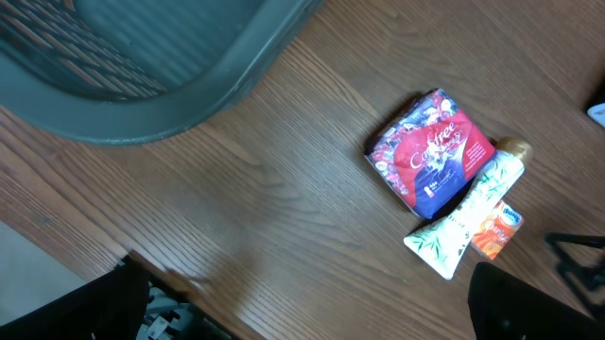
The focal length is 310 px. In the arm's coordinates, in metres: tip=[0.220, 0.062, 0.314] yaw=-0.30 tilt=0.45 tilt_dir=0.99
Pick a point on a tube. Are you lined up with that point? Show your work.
Tube: pixel (440, 241)
Where the gripper would land: (271, 188)
Offset right in the picture ≈ 0.219 m
Offset up in the picture ≈ -0.066 m
Picture right, in the arm's axes = (cos(yaw), sin(yaw)) = (cos(-0.30), sin(-0.30)) = (0.955, -0.296)
Picture up, in the arm's axes = (-sin(yaw), cos(yaw)) = (0.296, 0.955)
Move = offset right × picture right + offset up × picture up = 0.219 × (0.955, -0.296) + (-0.066) × (0.296, 0.955) = (0.190, -0.128) m
New position = tip + move = (0.220, 0.062) + (0.190, -0.128) = (0.410, -0.066) m
Length of the move = √(0.190² + (-0.128)²) = 0.229 m
Lined up (within 0.02 m)? 0.229 ≥ 0.02, so no
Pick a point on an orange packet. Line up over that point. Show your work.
Orange packet: pixel (503, 222)
Where the gripper would land: (271, 188)
Offset right in the picture ≈ 0.321 m
Offset up in the picture ≈ -0.045 m
Picture right, in the arm's axes = (cos(yaw), sin(yaw)) = (cos(-0.30), sin(-0.30)) = (0.955, -0.296)
Picture up, in the arm's axes = (-sin(yaw), cos(yaw)) = (0.296, 0.955)
Move = offset right × picture right + offset up × picture up = 0.321 × (0.955, -0.296) + (-0.045) × (0.296, 0.955) = (0.293, -0.138) m
New position = tip + move = (0.220, 0.062) + (0.293, -0.138) = (0.513, -0.076) m
Length of the move = √(0.293² + (-0.138)²) = 0.324 m
Lined up to begin with (within 0.02 m)? 0.324 ≥ 0.02, so no
